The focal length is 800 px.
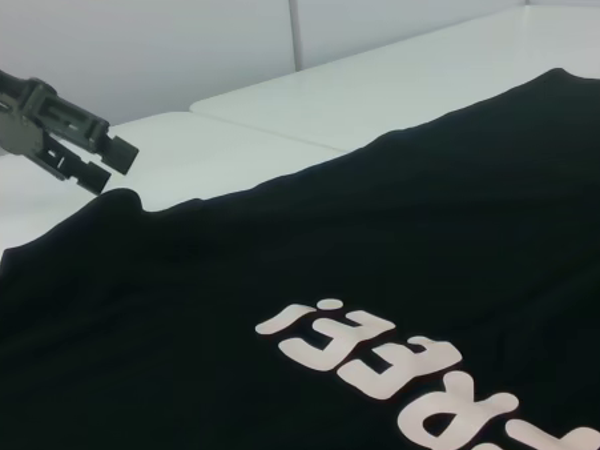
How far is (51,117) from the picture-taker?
546 millimetres

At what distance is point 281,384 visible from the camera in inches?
14.45

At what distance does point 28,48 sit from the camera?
83.5cm

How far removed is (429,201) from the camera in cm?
55.3

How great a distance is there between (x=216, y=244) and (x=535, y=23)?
0.71 meters

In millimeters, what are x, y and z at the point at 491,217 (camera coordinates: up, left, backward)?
(5, -121, -518)

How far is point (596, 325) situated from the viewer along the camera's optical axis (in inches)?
15.22

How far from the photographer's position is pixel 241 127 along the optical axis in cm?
78.2

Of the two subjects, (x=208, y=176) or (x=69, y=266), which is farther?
(x=208, y=176)

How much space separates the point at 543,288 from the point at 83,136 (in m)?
0.32

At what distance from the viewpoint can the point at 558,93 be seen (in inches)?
29.90

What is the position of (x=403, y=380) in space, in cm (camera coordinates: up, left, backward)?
(-6.8, -4.5, -35.9)

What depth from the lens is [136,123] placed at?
841mm

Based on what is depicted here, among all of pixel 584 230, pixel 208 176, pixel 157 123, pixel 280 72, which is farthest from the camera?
pixel 280 72

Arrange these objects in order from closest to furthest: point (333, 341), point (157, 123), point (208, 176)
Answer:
1. point (333, 341)
2. point (208, 176)
3. point (157, 123)

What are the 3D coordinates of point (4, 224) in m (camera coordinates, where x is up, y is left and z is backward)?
(0.001, 0.222, -0.601)

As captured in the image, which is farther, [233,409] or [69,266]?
[69,266]

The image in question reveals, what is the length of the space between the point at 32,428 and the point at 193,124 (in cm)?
49.1

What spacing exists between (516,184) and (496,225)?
0.07 m

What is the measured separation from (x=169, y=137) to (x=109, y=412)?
0.45 metres

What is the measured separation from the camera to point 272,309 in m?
0.43

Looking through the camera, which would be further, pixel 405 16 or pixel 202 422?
pixel 405 16

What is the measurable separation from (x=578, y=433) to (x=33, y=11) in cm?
70.5
